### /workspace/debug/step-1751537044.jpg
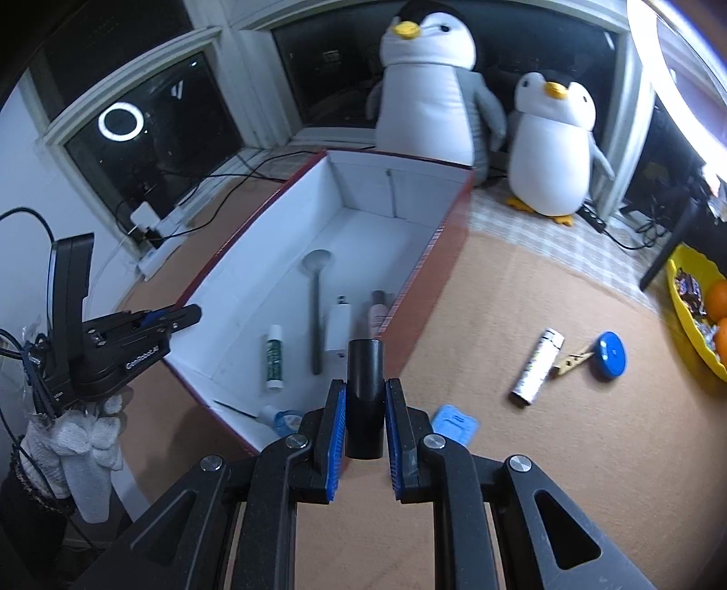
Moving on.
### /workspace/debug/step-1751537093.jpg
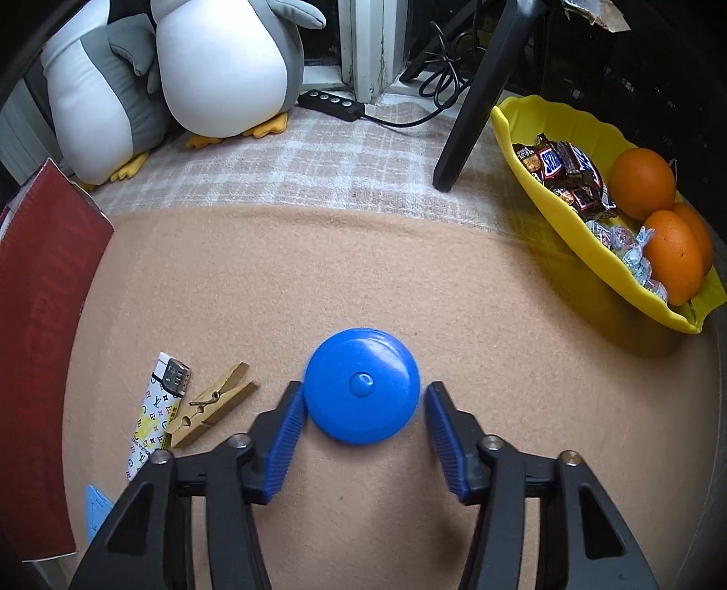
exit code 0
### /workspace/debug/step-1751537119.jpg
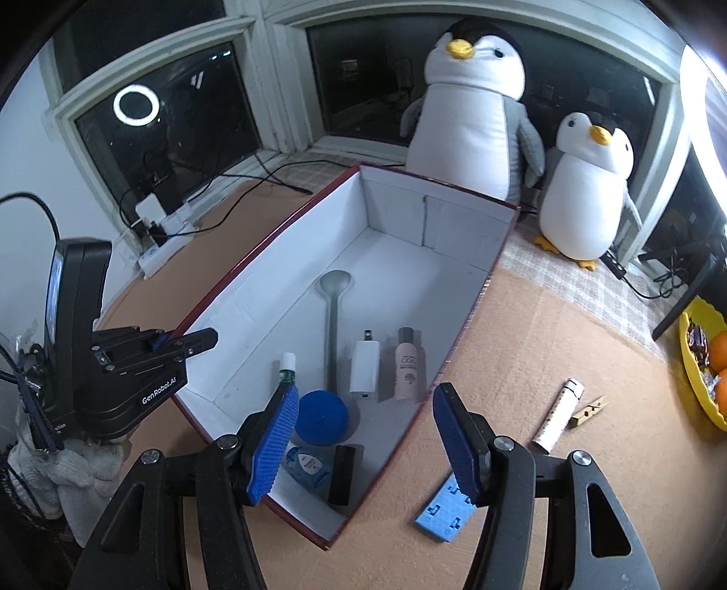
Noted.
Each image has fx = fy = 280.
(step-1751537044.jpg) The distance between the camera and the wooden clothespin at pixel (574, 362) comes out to 21.4 cm.
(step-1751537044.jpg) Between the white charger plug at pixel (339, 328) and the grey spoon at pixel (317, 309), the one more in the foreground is the white charger plug.
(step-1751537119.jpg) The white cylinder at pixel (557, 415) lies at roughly 20.5 cm from the camera.
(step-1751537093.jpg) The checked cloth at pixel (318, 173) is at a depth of 17.3 cm.
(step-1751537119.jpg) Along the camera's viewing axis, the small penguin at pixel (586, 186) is 23.0 cm out.
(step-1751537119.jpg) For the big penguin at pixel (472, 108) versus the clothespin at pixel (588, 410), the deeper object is the big penguin.
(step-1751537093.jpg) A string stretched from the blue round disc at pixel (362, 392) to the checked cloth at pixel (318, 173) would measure 14.7 cm.
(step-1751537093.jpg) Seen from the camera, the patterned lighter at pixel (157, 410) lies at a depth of 10.9 cm.
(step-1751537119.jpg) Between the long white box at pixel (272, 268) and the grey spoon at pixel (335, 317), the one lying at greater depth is the grey spoon.
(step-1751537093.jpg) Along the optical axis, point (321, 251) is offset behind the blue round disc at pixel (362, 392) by 4.2 cm.
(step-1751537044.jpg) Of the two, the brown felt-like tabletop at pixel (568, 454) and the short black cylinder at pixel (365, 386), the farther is the brown felt-like tabletop.
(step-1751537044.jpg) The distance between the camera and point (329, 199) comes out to 35.8 cm.
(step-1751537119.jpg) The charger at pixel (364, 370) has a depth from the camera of 22.8 cm.
